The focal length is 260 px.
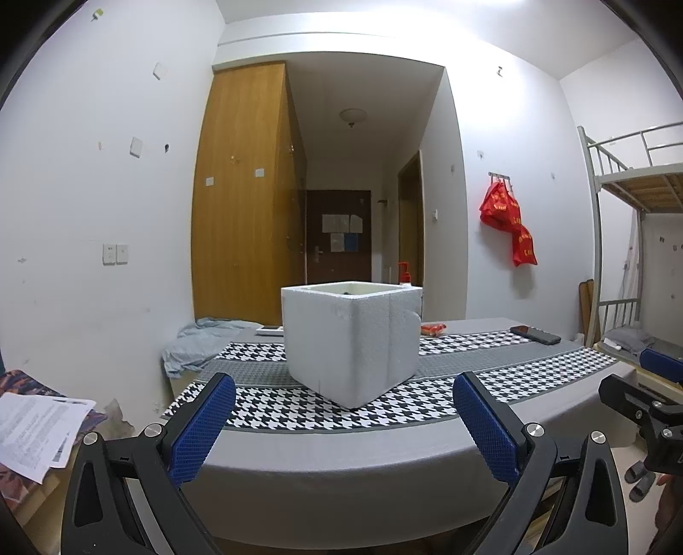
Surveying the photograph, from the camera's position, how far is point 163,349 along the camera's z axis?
3.905 ft

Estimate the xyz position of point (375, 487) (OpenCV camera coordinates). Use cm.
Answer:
(3.4, 20.5, 22.9)

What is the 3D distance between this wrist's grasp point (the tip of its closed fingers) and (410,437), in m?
0.215

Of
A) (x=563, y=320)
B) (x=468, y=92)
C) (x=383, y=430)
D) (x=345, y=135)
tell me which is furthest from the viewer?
(x=345, y=135)

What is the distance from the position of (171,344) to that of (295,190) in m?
2.031

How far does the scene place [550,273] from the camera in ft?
5.376

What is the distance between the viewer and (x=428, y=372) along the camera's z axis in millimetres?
460

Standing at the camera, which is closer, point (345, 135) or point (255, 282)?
point (255, 282)

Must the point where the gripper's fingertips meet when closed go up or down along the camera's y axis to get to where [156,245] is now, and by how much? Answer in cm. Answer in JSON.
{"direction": "up", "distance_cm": 31.2}

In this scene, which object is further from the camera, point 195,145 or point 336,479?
point 195,145

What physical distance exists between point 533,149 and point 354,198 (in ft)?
9.579

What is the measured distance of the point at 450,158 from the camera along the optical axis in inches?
65.14

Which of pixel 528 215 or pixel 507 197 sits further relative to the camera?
pixel 528 215

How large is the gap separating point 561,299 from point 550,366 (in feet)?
6.285

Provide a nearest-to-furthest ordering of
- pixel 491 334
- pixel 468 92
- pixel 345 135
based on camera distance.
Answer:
pixel 491 334, pixel 468 92, pixel 345 135

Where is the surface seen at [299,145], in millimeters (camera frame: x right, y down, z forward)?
(-535, -1859, 2817)

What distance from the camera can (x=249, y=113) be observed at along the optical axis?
4.717 ft

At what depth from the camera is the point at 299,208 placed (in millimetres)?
3122

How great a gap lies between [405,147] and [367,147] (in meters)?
0.884

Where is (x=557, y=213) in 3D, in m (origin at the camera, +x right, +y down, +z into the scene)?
(1.790, -0.703, 1.574)

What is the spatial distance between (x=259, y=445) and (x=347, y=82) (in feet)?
8.525

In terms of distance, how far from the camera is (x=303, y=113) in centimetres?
234.3

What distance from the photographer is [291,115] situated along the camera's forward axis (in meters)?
2.015

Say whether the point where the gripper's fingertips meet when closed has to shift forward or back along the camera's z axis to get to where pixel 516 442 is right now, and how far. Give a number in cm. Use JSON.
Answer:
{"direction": "back", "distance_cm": 7.0}

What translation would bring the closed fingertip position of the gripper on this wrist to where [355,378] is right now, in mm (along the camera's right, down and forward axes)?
(17, 73, 208)

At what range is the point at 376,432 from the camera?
29.5cm

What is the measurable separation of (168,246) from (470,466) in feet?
5.327
